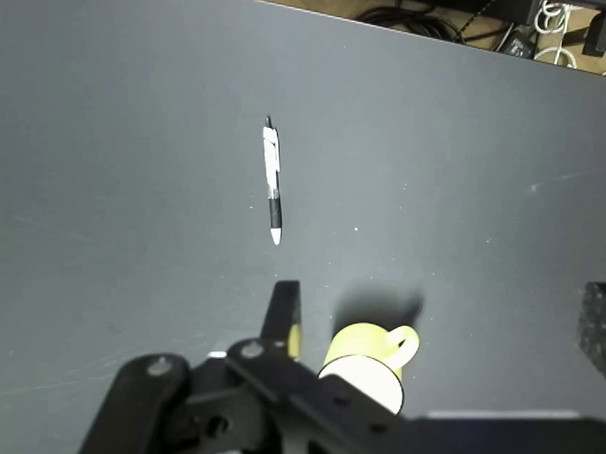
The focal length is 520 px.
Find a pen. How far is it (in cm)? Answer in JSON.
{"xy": [269, 133], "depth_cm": 55.6}
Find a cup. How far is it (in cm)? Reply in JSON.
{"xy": [370, 351], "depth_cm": 55.7}
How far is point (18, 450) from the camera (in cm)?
75.5
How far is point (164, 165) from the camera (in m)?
0.585
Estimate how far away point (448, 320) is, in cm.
60.4
